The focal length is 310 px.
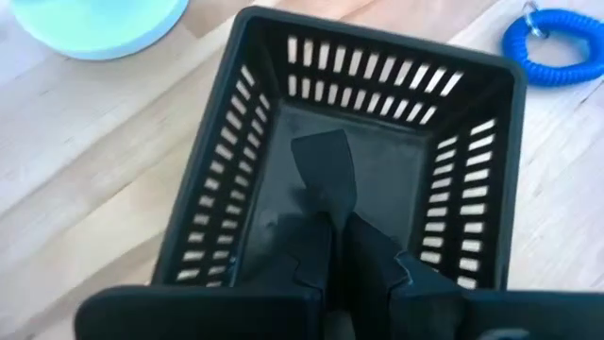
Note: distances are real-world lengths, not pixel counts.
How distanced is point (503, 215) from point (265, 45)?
0.111 meters

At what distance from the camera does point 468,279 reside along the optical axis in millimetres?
110

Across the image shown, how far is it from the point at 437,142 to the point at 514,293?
130 millimetres

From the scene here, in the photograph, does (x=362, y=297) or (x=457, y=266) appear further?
(x=457, y=266)

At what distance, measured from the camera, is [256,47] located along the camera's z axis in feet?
0.411

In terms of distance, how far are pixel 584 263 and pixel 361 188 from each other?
11.7 cm

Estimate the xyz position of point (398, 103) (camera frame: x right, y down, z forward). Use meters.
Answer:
(0.045, -0.033, 0.146)

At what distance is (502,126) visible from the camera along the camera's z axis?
4.46 inches

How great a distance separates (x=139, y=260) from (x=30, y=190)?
7.1cm

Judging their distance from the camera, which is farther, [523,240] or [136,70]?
[136,70]

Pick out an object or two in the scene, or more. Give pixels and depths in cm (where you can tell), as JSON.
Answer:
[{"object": "small black clip", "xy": [325, 170]}, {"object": "black basket", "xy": [236, 150], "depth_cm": 13.2}]

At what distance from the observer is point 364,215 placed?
0.503ft

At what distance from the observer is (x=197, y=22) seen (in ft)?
0.589

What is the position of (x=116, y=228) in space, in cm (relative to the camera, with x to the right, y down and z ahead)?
(-9.7, 2.8, 15.6)

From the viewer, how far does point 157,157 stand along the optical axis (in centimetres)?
16.4

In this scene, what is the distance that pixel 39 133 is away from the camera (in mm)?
166

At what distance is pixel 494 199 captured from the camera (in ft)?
0.355

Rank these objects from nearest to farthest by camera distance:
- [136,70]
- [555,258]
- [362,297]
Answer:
1. [362,297]
2. [555,258]
3. [136,70]
